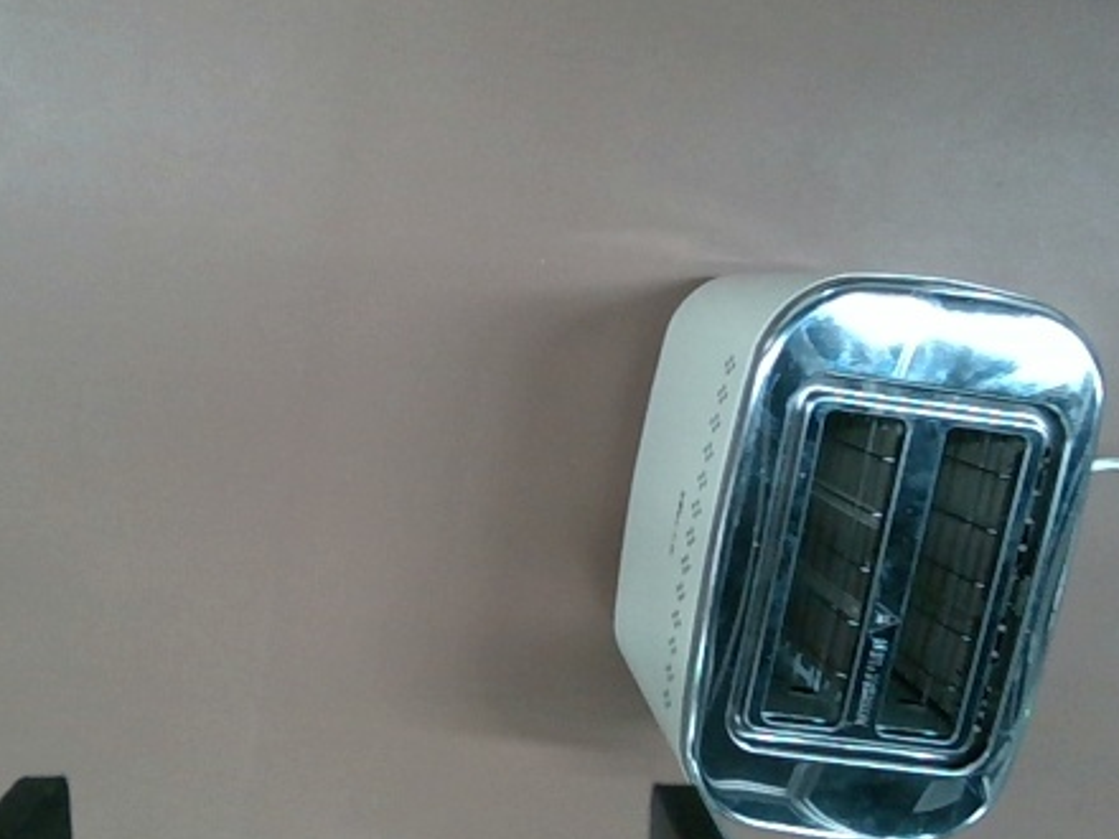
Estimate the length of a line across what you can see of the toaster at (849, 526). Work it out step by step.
Real size: about 24.5 cm
Edge pixels: (783, 831), (905, 274)
Size in pixels = sqrt((905 - 783)^2 + (831 - 274)^2) = 570 px
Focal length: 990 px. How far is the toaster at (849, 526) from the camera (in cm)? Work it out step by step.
Distance = focal length * real size / size in pixels = 990 * 24.5 / 570 = 42.6 cm
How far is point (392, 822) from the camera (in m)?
0.625
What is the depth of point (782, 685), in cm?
43.5
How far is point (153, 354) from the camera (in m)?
0.571
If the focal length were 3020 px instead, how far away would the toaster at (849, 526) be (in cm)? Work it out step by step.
Distance = focal length * real size / size in pixels = 3020 * 24.5 / 570 = 129.8 cm
